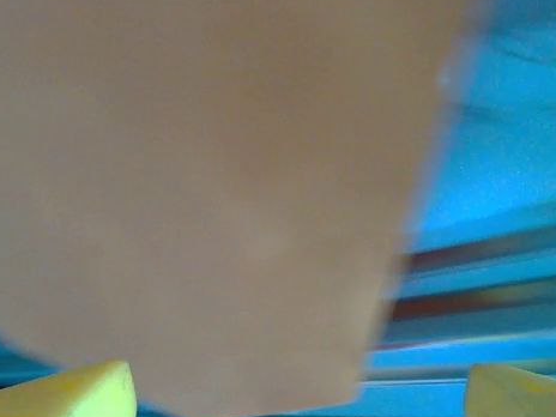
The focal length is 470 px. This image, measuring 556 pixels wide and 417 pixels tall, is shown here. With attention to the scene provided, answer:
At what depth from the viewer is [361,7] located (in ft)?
0.248

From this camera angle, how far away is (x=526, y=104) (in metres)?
0.077

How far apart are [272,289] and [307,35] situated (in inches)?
3.01

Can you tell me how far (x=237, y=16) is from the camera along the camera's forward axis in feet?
0.278

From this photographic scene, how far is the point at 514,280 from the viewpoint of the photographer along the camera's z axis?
0.342 ft

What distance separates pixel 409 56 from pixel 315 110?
0.021 meters

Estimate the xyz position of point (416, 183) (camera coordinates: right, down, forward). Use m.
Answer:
(0.028, -0.005, 0.095)

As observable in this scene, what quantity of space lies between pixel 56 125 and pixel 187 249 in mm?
49

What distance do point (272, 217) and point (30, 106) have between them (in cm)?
6.9

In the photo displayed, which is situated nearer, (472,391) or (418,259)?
(472,391)

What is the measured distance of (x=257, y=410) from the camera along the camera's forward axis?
192mm

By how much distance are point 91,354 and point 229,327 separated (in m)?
0.098

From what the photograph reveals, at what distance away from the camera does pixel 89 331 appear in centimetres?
20.6

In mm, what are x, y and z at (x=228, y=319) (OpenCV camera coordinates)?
(-16, 36, 156)

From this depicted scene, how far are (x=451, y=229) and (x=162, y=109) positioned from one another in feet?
0.227

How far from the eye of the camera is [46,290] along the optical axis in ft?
0.645

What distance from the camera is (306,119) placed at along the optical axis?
9.4cm

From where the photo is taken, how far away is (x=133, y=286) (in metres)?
0.167

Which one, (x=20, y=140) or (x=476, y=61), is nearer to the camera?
(x=476, y=61)

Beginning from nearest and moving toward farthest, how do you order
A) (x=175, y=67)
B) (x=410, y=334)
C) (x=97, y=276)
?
(x=175, y=67)
(x=410, y=334)
(x=97, y=276)

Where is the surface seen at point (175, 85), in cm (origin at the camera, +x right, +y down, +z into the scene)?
(-2.2, -2.6, 10.1)

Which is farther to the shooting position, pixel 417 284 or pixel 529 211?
pixel 417 284

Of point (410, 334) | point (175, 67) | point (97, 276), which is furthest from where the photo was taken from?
point (97, 276)
